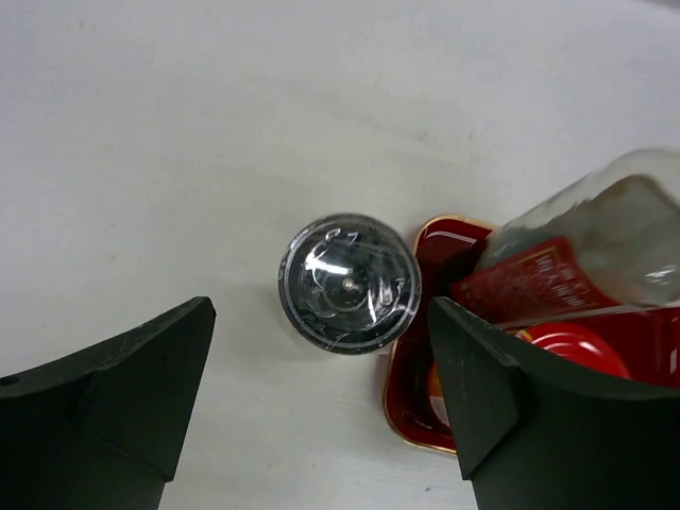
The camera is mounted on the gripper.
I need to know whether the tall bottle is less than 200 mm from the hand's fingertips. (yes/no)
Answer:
yes
